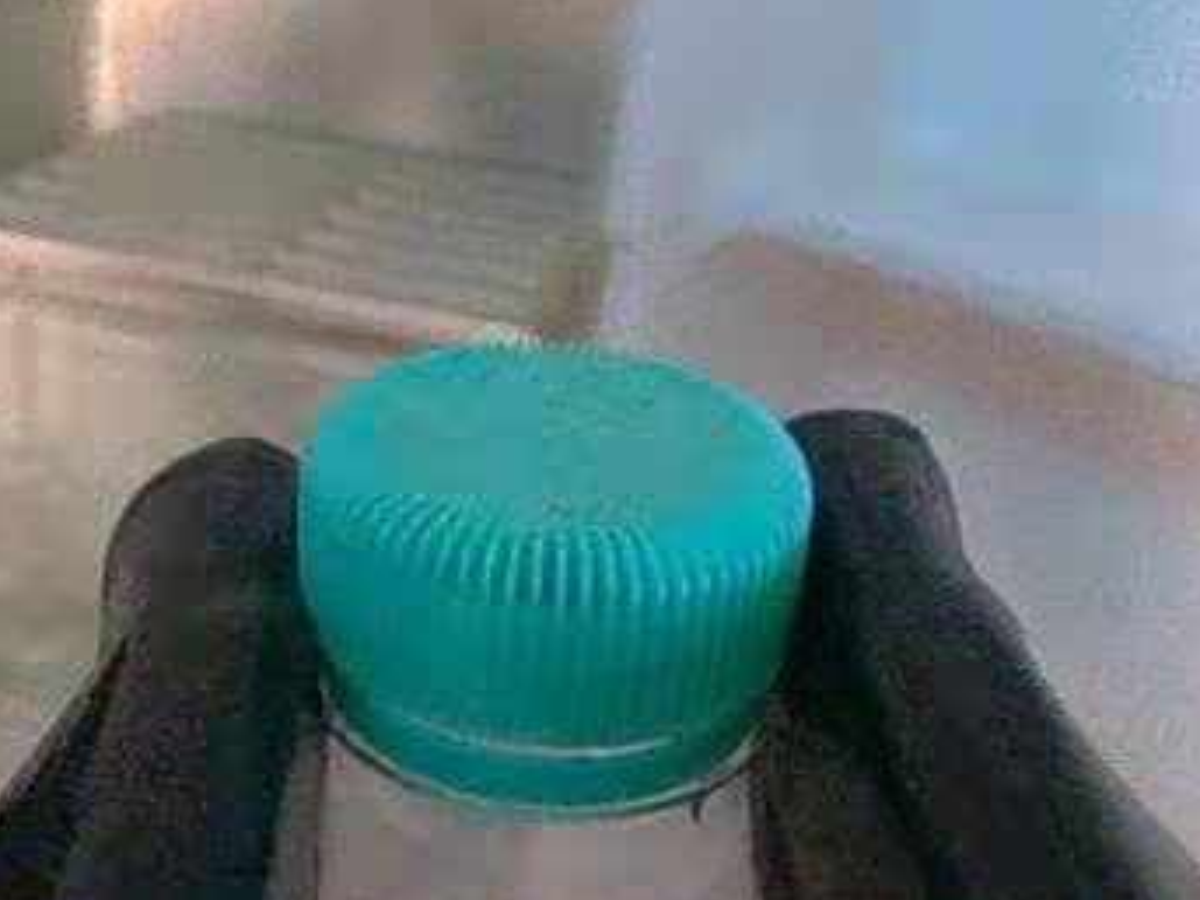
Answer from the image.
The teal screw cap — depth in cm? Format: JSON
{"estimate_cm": 7.0}
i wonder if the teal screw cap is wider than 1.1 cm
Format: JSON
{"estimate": true}
